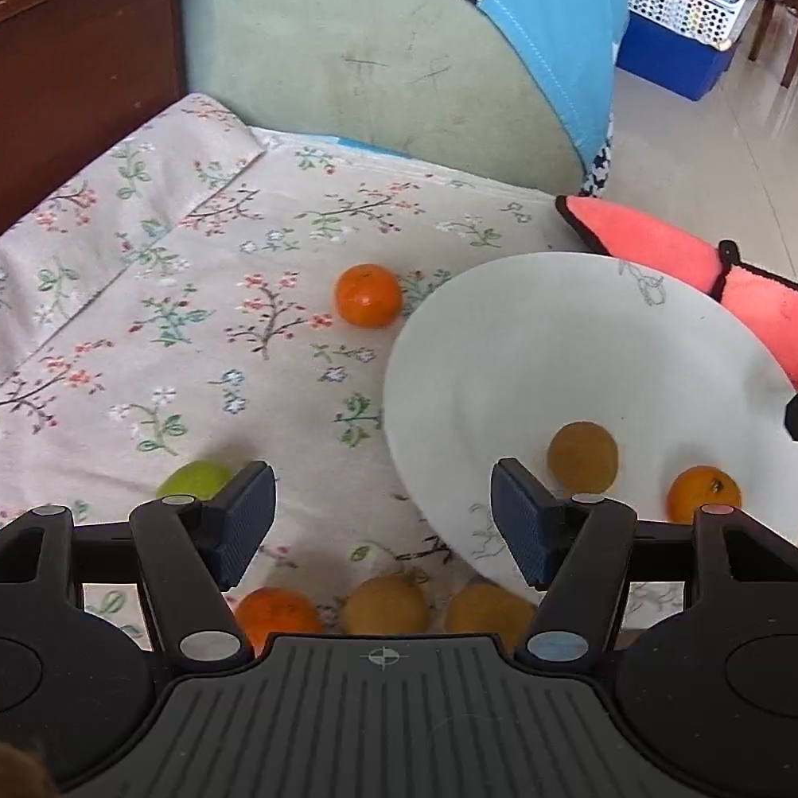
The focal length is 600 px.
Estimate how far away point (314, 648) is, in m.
0.061
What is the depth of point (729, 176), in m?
1.174
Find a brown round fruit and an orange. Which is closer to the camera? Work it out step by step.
Brown round fruit: pixel (581, 449), depth ≈ 21.4 cm
Orange: pixel (369, 295), depth ≈ 27.9 cm
Depths: 21.4 < 27.9
Closer: brown round fruit
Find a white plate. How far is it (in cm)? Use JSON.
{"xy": [528, 345], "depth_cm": 27.9}
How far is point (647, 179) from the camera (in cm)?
110.7
